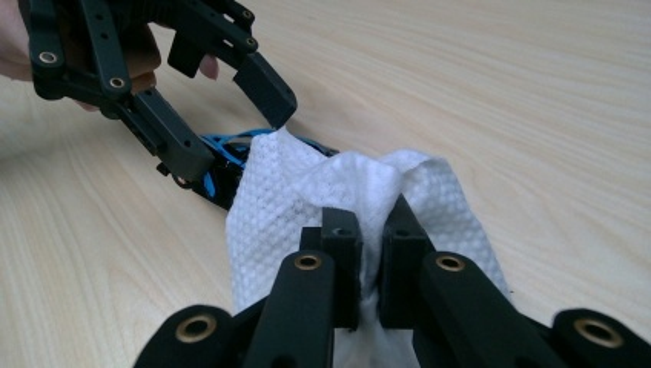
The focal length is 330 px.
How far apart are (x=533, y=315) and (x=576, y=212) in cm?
6.3

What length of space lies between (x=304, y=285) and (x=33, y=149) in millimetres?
316

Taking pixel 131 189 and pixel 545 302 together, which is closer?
pixel 545 302

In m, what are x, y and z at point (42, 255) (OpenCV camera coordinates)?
(-0.168, 0.042, 0.196)

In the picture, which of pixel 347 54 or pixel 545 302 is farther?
pixel 347 54

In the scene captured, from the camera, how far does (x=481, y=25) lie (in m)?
0.298

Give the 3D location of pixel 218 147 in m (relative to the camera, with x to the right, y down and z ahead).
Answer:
(-0.055, -0.019, 0.173)

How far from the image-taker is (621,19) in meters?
0.273

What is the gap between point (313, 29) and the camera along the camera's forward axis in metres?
0.339

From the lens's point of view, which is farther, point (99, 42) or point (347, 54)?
point (347, 54)

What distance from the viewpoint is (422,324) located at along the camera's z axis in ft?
0.233

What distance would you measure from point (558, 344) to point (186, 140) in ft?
0.444

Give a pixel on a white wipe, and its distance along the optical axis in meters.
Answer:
(307, 200), 0.096 meters

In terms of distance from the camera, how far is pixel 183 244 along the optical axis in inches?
7.36

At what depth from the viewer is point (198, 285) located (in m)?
0.169

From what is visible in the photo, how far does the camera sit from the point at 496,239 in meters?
0.162

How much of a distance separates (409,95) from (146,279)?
0.682 ft

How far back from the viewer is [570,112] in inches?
8.34
